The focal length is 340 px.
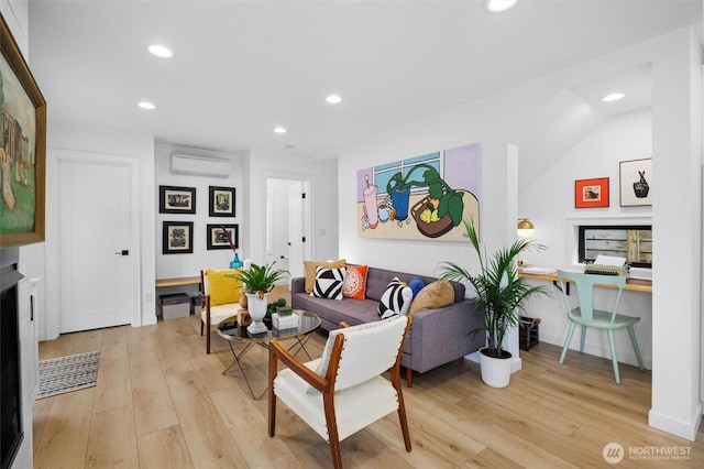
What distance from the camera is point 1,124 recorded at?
3.44 ft

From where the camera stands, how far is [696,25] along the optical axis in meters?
2.04

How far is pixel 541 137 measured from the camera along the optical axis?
3115 mm

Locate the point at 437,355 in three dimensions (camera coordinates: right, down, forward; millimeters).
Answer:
(684, 967, 2721)

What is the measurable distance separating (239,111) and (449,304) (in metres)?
2.85

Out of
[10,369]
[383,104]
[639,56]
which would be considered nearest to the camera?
[10,369]

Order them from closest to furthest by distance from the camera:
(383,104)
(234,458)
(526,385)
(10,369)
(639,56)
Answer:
1. (10,369)
2. (234,458)
3. (639,56)
4. (526,385)
5. (383,104)

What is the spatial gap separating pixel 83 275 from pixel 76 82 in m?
2.35

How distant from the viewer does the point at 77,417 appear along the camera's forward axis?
227 centimetres

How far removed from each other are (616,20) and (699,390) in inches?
95.1

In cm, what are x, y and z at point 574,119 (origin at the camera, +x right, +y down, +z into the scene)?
(206, -106, 314)

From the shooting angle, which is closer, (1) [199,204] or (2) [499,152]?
(2) [499,152]

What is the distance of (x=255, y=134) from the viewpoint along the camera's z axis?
4.48 metres

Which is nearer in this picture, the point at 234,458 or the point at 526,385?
the point at 234,458

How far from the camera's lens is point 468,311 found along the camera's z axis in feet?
9.66

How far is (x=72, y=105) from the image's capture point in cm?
335

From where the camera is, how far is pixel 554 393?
2.58 metres

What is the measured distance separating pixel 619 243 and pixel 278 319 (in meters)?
3.32

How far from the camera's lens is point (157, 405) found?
2.41 metres

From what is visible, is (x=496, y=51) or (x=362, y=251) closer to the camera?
(x=496, y=51)

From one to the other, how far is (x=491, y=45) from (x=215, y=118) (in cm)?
289

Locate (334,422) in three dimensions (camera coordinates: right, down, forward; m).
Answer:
(-0.08, 0.89, 1.61)

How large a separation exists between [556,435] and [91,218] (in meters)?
5.03
